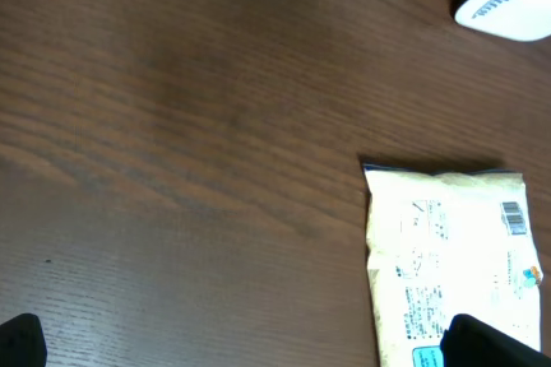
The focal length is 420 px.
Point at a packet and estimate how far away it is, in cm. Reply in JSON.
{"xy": [454, 264], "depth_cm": 30.0}
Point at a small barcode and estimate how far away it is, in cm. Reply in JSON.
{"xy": [513, 213], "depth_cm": 29.8}
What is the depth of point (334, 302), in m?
0.320
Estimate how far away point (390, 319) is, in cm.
30.6
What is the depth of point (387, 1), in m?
0.331
